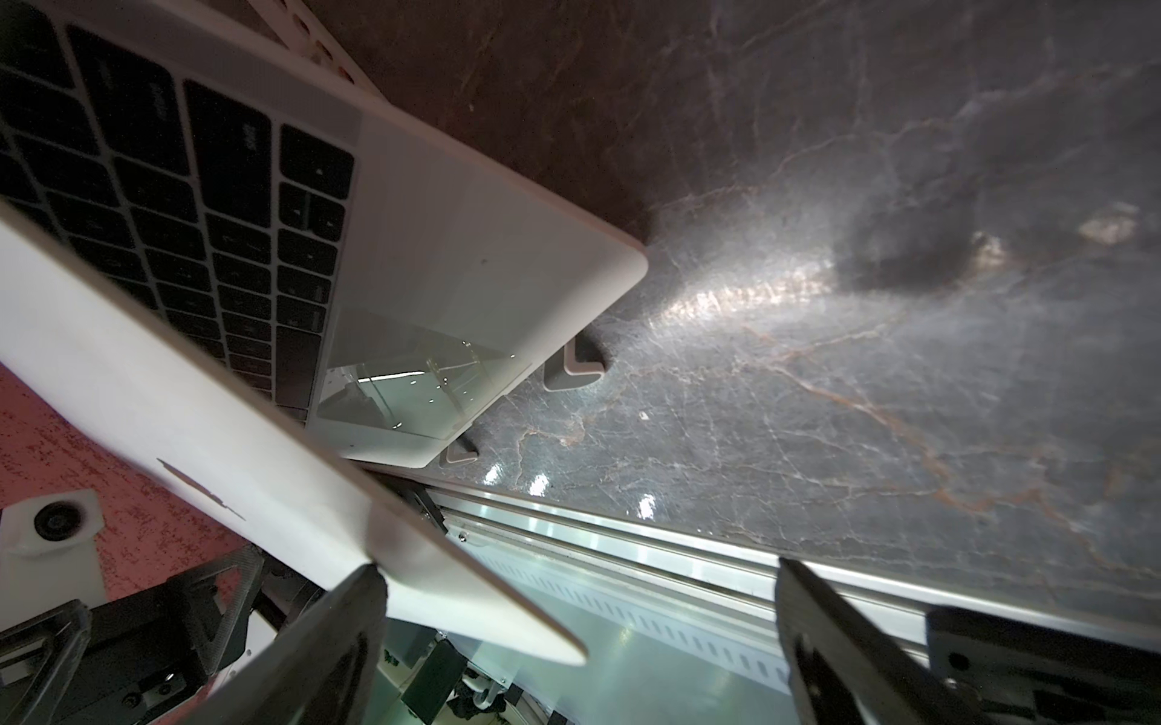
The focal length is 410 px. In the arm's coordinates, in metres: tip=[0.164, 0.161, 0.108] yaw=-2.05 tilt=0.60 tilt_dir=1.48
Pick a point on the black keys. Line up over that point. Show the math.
Black keys: pixel (183, 192)
Where the gripper would land: (576, 588)
Gap right in the picture ~ -0.135 m
Gap up in the picture ~ 0.061 m
Picture right, in the arm's axes = (cos(yaw), sin(yaw)) = (cos(-2.05), sin(-2.05)) = (-0.461, -0.887)
Picture up, in the arm's axes = (-sin(yaw), cos(yaw)) = (0.887, -0.461)
Move = gap right * picture right + gap up * picture up = -0.135 * (-0.461, -0.887) + 0.061 * (0.887, -0.461) = (0.116, 0.092) m
Goal = tip + move = (0.164, 0.161) + (0.116, 0.092) = (0.280, 0.253) m
Distance to move = sqrt(0.116**2 + 0.092**2) = 0.148 m
Lined up before the move (within 0.02 m)? 0.148 >= 0.02, so no
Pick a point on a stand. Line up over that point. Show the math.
Stand: pixel (575, 367)
Where the gripper would land: (576, 588)
Gap right in the picture ~ -0.053 m
Gap up in the picture ~ -0.021 m (measured in the arm's xy plane; from this camera angle, the point appears above the landing spot)
Picture right, in the arm's axes = (cos(yaw), sin(yaw)) = (cos(-2.05), sin(-2.05)) = (-0.461, -0.887)
Picture up, in the arm's axes = (-sin(yaw), cos(yaw)) = (0.887, -0.461)
Move = gap right * picture right + gap up * picture up = -0.053 * (-0.461, -0.887) + (-0.021) * (0.887, -0.461) = (0.006, 0.057) m
Goal = tip + move = (0.164, 0.161) + (0.006, 0.057) = (0.170, 0.218) m
Distance to move = sqrt(0.006**2 + 0.057**2) = 0.057 m
Lined up before the move (within 0.02 m)? 0.057 >= 0.02, so no
